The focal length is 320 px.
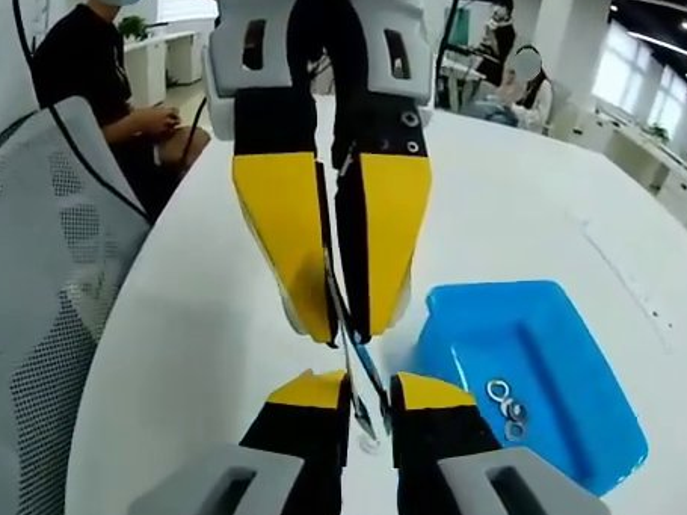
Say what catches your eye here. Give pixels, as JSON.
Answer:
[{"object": "thin tweezers", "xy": [370, 372]}]

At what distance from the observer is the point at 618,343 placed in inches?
9.21

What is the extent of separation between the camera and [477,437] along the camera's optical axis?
0.07 meters

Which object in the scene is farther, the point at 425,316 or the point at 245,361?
the point at 425,316

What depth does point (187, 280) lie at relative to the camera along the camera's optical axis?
0.25m

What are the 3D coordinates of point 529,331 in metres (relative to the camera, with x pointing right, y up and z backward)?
(0.158, -0.067, -0.238)

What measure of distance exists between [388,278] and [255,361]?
16.1 cm

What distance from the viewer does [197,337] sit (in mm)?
211

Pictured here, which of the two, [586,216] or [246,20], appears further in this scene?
[586,216]

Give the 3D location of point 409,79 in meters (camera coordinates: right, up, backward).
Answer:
(0.020, 0.056, -0.087)

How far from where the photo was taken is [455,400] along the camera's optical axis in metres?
0.08

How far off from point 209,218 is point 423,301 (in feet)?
0.74

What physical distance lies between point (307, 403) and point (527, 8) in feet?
16.98

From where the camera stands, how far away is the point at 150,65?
7.640 feet

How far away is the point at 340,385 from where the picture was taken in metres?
0.09

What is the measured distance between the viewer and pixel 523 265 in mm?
316

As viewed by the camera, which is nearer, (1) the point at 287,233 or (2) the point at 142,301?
(1) the point at 287,233

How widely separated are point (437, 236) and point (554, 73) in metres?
4.23
